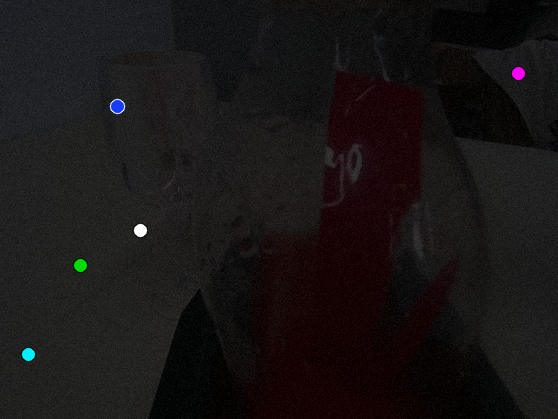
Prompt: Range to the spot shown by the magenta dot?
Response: Approximately 106.5 cm.

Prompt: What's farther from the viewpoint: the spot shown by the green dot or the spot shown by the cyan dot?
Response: The spot shown by the green dot.

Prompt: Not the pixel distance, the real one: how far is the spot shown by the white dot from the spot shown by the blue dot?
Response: Approximately 20.3 cm.

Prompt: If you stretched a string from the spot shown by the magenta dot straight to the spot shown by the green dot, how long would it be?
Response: Approximately 129.4 cm.

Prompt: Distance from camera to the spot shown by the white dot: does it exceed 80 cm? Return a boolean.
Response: False

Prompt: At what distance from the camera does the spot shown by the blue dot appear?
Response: Approximately 17.7 cm.

